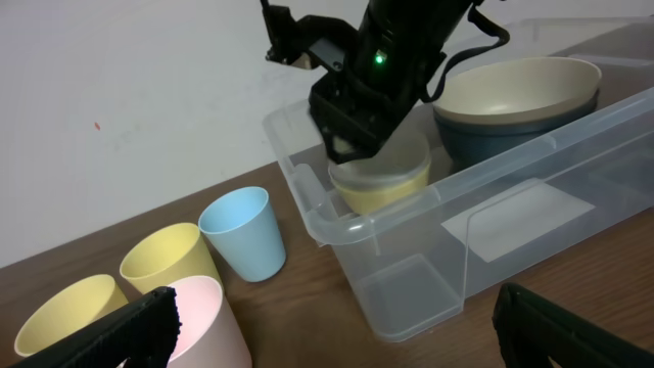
Wrist camera up/down from the gripper axis toward the pink cup at (212, 347) = Down.
the pink cup at (212, 347) side relative to gripper (left/right) = Left.
sideways offset of the yellow cup at (92, 297) from fingertips = Left: 221 millimetres.
fingertip plane to the yellow cup at (92, 297) = 158 millimetres.
viewer distance to the pink cup at (212, 347) = 220 millimetres.
